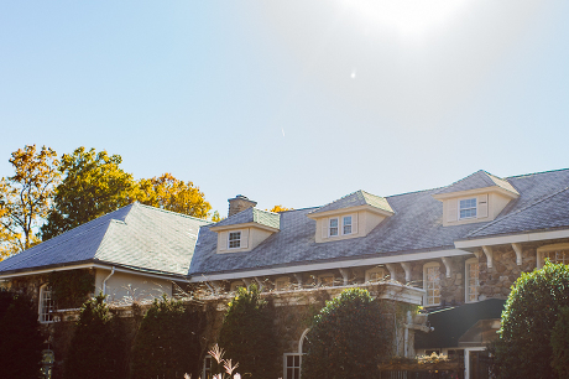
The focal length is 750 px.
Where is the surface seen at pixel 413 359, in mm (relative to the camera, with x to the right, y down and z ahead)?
(2660, 3501, 15217)

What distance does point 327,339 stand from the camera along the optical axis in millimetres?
16738

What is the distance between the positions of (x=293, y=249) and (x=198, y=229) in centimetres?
831

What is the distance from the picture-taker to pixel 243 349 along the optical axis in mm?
18983

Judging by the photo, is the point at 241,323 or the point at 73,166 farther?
the point at 73,166

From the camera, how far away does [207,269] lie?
28.2 metres

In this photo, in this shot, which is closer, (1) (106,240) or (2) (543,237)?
(2) (543,237)

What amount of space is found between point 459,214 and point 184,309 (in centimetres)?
886

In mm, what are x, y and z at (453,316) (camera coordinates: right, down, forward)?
(4098, 3078, 17967)

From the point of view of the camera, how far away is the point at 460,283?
21431 millimetres

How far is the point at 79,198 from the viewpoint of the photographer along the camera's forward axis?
39060 millimetres

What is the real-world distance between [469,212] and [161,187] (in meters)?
25.4

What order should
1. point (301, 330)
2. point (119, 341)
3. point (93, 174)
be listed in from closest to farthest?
1. point (301, 330)
2. point (119, 341)
3. point (93, 174)

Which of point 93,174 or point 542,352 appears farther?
point 93,174

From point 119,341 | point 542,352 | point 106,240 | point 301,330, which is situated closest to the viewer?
point 542,352

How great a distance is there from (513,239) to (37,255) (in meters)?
18.2

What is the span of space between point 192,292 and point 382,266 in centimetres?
688

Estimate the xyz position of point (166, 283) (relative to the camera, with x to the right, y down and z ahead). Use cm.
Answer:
(-447, 355, 2841)

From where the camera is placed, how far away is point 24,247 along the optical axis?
39625 mm

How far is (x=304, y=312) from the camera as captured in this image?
1884 centimetres

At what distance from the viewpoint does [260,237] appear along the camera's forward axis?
2931 cm

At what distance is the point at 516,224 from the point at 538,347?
259 inches

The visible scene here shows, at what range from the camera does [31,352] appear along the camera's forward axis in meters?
24.9
